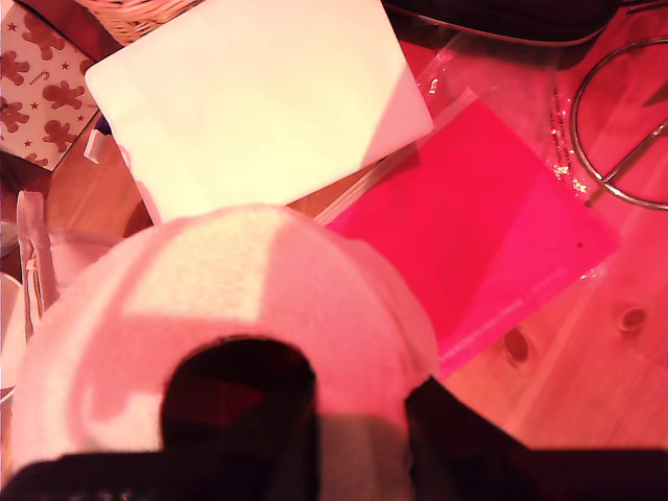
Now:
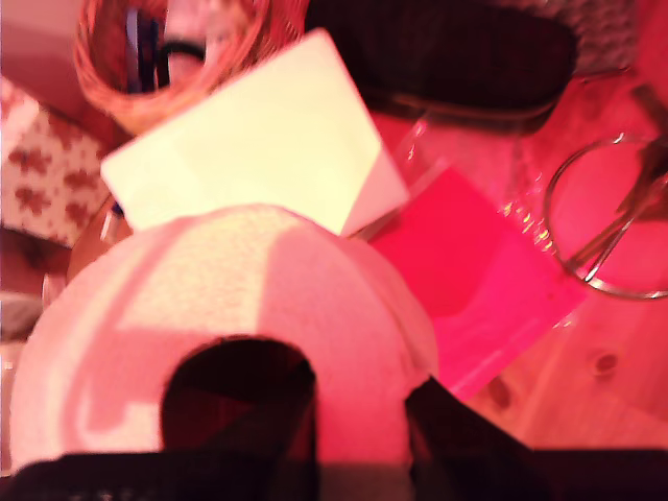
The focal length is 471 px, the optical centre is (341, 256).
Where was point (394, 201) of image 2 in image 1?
[416, 132]
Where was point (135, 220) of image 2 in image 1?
[123, 139]
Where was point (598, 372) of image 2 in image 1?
[624, 327]
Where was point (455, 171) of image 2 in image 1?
[484, 104]
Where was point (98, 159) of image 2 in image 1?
[82, 70]
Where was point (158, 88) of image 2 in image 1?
out of view
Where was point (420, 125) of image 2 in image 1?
[445, 52]
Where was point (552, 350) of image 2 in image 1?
[577, 303]
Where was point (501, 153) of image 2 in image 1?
[535, 88]
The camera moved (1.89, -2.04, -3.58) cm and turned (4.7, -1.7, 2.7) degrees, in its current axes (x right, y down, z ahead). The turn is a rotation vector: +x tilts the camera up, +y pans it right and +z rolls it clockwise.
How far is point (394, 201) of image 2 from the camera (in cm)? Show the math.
Match in image 1: (416, 132)
Lens distortion: small
With the camera's turn undone = (416, 132) rotated by (-4.7, 1.7, -2.7) degrees = (424, 168)
Parallax in y = 168 - 201 = -33 px
Pixels from centre = 168 - 256 = -88 px
Depth = (focal length · move down - pixels from centre · move ahead) / parallax = (471 · (-2.04) - (-88) · (-3.58)) / (-33) = (-960.84 - 315.04) / (-33) = -1275.88 / (-33) = 38.7 cm
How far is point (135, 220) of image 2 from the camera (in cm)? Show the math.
Match in image 1: (123, 139)
Lens distortion: small
With the camera's turn undone = (123, 139) rotated by (-4.7, 1.7, -2.7) degrees = (139, 190)
Parallax in y = 190 - 220 = -30 px
Pixels from centre = 190 - 256 = -66 px
Depth = (focal length · move down - pixels from centre · move ahead) / parallax = (471 · (-2.04) - (-66) · (-3.58)) / (-30) = (-960.84 - 236.28) / (-30) = -1197.12 / (-30) = 39.9 cm
